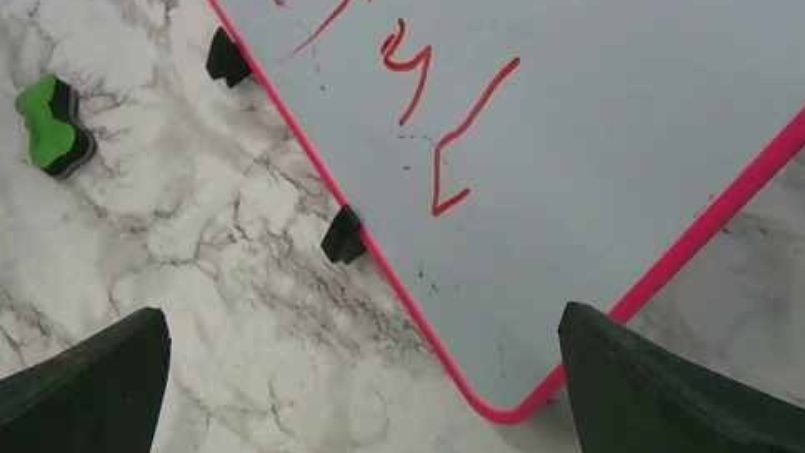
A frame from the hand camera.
**Question:** From the camera's view, which side of the gripper is the green eraser on, right or left?
**Answer:** left

**Question:** Of the right or left border of the picture, which does the green eraser sit nearer to?
**Answer:** left

**Question:** Where, left or right, would the whiteboard @ (540, 47) be in a top-bottom flipped copy of the picture?
**Answer:** right

